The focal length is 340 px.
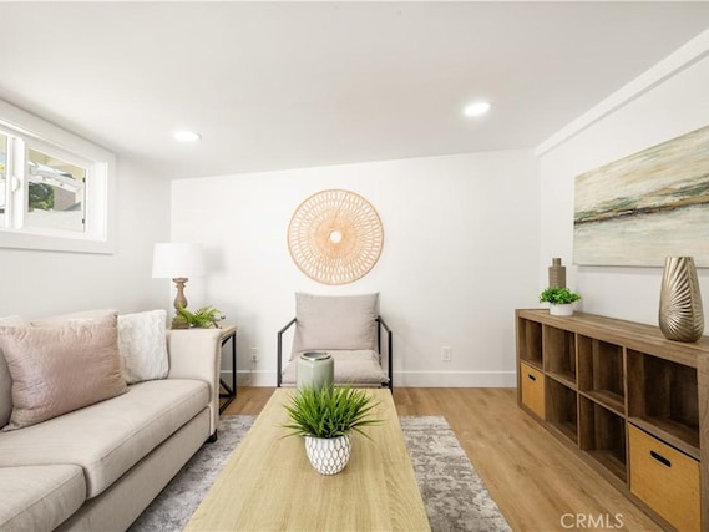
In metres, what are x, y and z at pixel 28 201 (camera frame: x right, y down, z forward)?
(-2.02, -0.40, 2.07)

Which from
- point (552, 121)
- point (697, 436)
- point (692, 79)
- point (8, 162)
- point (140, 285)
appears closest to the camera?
point (697, 436)

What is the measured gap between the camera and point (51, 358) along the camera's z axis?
1463 mm

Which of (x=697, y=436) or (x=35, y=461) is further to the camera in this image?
(x=697, y=436)

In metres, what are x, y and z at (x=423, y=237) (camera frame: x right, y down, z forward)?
(0.65, -0.27, 3.19)

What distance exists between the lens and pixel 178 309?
2.72 meters

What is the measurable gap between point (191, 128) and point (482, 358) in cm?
303

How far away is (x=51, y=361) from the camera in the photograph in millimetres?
1459

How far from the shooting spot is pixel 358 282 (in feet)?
10.5

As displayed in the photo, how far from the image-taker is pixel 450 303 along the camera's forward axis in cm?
316

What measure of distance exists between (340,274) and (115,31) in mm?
2279

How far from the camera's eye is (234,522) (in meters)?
0.89

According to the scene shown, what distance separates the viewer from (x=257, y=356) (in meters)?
3.27

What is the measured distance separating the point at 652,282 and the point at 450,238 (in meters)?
1.52

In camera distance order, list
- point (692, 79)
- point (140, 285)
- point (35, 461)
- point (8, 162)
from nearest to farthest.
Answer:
1. point (35, 461)
2. point (692, 79)
3. point (8, 162)
4. point (140, 285)

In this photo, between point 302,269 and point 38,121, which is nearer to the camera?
point 38,121

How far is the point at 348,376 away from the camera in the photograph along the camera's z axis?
2214mm

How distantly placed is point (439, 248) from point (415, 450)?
1755 mm

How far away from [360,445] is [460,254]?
225 centimetres

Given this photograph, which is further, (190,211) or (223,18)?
(190,211)

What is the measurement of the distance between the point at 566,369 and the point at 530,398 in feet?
1.16

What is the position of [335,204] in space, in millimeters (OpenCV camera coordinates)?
(-179, -583, 3227)

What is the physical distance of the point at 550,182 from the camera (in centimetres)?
293
